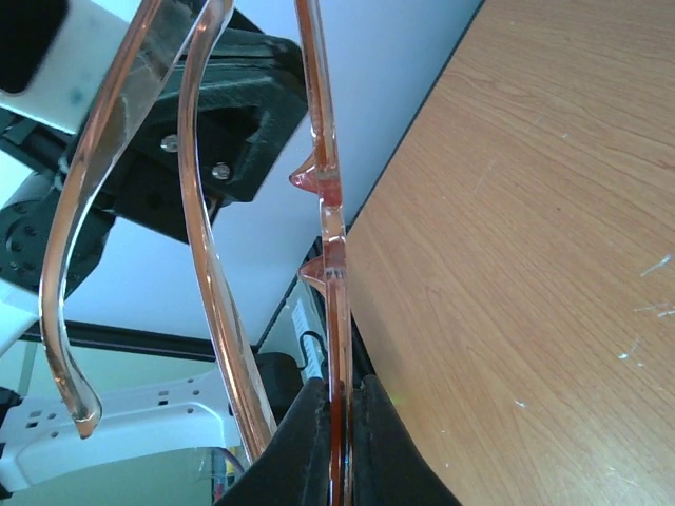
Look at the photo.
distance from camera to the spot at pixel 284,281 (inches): 29.1
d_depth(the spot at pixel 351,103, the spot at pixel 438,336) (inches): 6.7
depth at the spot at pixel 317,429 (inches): 2.6
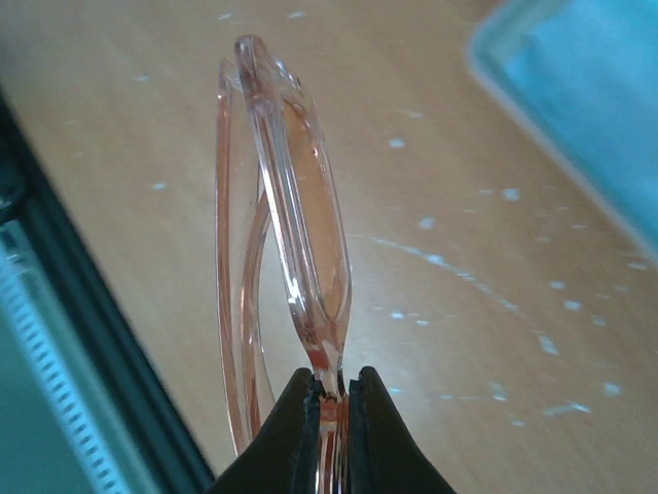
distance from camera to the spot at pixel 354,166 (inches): 9.5
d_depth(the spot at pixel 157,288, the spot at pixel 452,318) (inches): 3.4
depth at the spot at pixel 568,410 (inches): 8.2
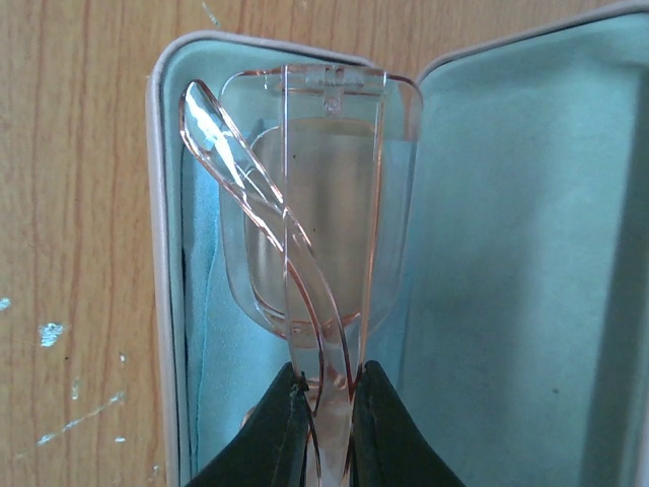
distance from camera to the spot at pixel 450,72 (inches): 4.2
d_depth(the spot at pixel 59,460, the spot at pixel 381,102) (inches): 0.9
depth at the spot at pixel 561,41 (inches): 3.3
